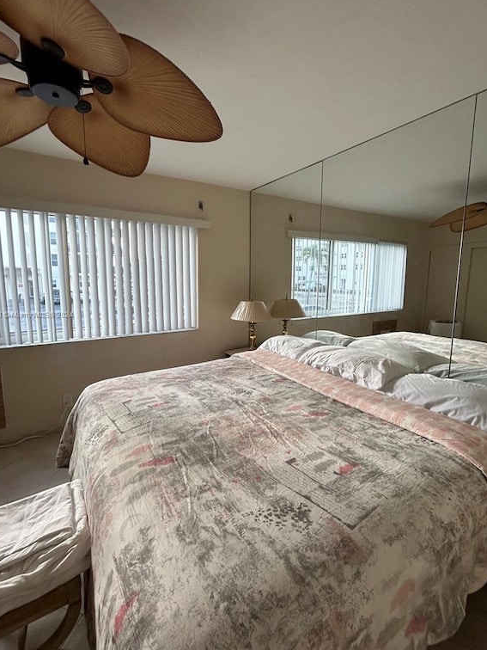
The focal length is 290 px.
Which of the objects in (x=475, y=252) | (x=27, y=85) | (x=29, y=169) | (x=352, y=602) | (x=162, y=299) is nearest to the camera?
(x=352, y=602)

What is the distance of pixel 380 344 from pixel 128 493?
1.79 meters

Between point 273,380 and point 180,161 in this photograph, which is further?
point 180,161

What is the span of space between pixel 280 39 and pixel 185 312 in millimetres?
2403

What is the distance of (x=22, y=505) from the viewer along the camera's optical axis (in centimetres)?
111

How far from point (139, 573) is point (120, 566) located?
0.07 m

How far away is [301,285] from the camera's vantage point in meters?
2.93

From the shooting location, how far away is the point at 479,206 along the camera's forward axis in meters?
1.59

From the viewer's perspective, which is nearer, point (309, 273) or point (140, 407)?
point (140, 407)

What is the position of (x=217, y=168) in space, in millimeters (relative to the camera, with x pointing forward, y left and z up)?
(2653, 242, 1445)

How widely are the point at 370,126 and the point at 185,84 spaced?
155cm

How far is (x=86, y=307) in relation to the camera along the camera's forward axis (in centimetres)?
265

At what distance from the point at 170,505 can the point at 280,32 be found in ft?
5.84

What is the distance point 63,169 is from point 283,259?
7.06ft

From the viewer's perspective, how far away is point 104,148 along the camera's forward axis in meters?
1.37

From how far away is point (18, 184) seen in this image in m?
2.24

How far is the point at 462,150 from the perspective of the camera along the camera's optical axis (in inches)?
65.4

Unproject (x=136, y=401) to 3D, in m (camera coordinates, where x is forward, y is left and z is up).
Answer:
(1.58, 0.58, -0.41)

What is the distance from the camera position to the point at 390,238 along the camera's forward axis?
212 cm

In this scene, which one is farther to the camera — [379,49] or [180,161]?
[180,161]

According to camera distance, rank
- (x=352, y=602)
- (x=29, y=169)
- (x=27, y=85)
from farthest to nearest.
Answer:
(x=29, y=169) > (x=27, y=85) > (x=352, y=602)

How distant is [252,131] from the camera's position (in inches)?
77.0

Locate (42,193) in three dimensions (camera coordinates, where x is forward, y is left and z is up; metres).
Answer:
(2.32, 1.65, 1.08)
